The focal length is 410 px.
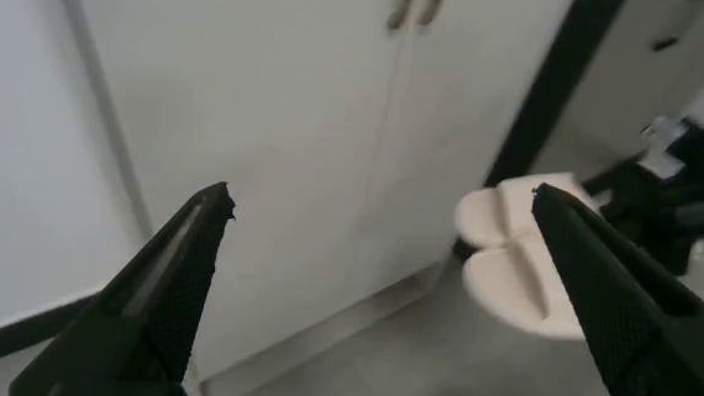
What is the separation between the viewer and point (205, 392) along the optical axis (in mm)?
370

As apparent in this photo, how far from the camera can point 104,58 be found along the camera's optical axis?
0.490ft

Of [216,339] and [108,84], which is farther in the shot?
[216,339]

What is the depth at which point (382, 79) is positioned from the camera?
0.841ft

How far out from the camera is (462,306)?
750 millimetres

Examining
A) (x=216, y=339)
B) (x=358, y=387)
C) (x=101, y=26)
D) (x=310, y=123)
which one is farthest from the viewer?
(x=358, y=387)

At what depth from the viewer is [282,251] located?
0.987ft

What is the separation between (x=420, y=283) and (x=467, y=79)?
15.33 inches

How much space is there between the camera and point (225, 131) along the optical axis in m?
0.204

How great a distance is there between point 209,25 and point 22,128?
0.080m

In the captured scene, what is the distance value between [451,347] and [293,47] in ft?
2.047

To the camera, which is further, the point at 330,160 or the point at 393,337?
the point at 393,337

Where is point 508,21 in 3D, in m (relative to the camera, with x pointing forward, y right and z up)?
(0.302, 0.116, 0.131)

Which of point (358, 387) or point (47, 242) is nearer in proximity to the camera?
point (47, 242)

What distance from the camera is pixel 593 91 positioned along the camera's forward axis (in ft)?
1.902

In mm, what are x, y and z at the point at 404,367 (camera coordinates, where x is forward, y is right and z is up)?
(649, 85, -277)

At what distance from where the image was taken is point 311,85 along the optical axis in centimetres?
22.3

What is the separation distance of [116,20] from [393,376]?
62.0cm

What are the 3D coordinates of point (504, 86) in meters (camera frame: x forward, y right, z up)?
(0.353, 0.132, 0.097)

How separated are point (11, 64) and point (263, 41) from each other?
0.095 meters

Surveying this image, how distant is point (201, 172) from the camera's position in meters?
0.210

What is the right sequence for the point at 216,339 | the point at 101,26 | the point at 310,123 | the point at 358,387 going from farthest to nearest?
the point at 358,387 → the point at 216,339 → the point at 310,123 → the point at 101,26

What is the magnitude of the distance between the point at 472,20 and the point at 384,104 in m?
0.083
